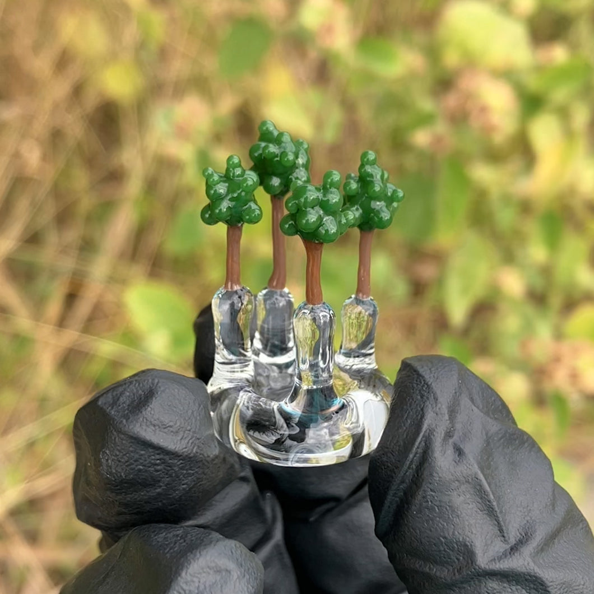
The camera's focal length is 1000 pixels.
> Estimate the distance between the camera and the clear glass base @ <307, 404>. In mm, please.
Roughly 122 mm.
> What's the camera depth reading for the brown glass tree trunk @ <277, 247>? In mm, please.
Roughly 131 mm.
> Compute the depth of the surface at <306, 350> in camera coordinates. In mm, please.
Roughly 119 mm.
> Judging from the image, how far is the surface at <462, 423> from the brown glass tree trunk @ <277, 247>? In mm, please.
Roughly 34 mm.
